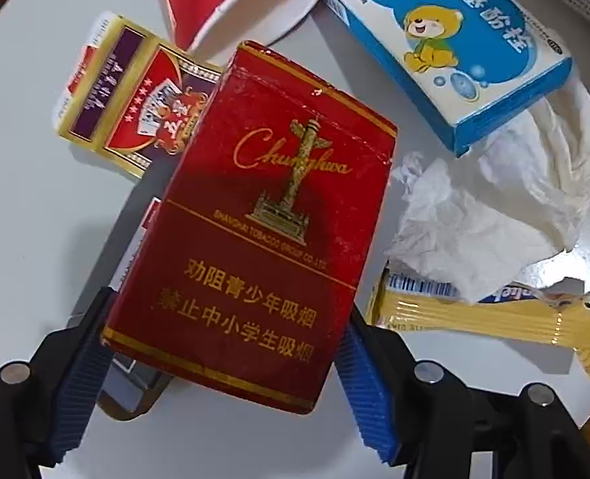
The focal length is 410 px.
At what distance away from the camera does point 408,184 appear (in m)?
0.154

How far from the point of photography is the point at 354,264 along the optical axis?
10.5 centimetres

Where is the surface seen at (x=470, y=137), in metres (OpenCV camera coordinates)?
(0.058, -0.031, 0.121)

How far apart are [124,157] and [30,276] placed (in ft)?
0.322

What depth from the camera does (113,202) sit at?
0.610ft

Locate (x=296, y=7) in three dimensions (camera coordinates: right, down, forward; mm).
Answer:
(4, -101, 158)

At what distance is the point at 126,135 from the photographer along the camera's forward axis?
0.162 metres

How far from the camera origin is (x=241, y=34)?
0.164 meters

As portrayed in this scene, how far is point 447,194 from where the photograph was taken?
0.424 feet

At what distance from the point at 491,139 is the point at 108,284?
0.506 ft

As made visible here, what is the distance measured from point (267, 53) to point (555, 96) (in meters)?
0.110

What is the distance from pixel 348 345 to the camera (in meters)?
0.100

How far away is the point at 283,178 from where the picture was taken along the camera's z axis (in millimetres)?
99

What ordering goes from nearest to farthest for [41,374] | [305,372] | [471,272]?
[41,374], [305,372], [471,272]

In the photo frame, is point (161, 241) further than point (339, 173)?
No

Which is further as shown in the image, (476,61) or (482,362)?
(482,362)

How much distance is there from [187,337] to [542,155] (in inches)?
4.98

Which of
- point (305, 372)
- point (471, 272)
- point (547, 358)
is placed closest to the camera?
point (305, 372)

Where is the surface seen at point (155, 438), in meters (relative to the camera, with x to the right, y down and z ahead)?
(-0.060, 0.096, 0.167)

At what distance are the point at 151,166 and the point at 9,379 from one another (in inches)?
4.34

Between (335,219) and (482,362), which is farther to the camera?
(482,362)

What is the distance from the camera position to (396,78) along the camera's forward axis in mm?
136
